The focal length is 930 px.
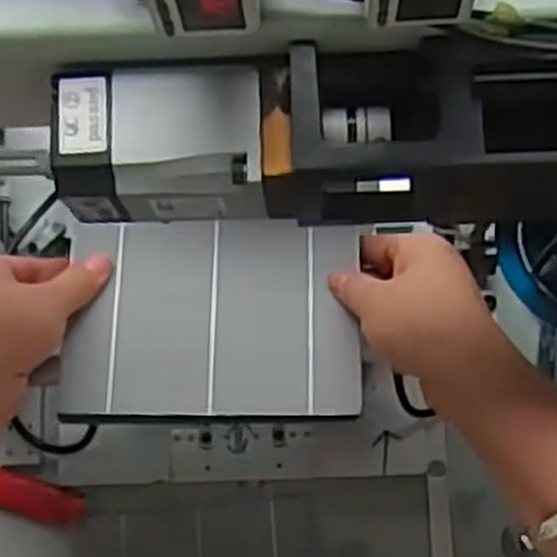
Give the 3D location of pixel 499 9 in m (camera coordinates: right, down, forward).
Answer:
(0.068, -0.083, 0.288)

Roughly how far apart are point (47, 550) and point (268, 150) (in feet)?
1.438

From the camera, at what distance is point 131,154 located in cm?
30.2

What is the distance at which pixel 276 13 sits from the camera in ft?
0.969

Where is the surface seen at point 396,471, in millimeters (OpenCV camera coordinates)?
(82, 133, 636)

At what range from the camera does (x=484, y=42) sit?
292 mm

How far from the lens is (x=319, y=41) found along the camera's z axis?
0.298 metres

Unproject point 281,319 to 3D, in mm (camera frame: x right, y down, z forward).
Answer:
(2, 22, 498)

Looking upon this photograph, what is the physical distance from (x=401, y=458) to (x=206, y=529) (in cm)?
14.3

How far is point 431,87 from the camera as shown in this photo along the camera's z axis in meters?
0.295

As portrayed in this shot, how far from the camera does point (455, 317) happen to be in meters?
0.412

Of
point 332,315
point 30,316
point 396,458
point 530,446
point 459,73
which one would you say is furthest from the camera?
point 396,458

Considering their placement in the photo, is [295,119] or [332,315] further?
[332,315]

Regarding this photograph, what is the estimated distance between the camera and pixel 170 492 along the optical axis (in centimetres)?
64.0

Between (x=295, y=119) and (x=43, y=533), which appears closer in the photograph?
(x=295, y=119)

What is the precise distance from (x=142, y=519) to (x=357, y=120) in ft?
1.352

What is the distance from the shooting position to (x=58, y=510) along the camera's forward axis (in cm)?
63.8

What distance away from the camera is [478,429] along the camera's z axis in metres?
0.401

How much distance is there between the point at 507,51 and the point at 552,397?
16.1 cm

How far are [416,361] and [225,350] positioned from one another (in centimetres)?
11.9

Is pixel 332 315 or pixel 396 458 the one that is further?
pixel 396 458

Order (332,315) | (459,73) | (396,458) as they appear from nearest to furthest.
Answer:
(459,73) < (332,315) < (396,458)

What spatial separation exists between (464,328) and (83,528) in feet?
1.146
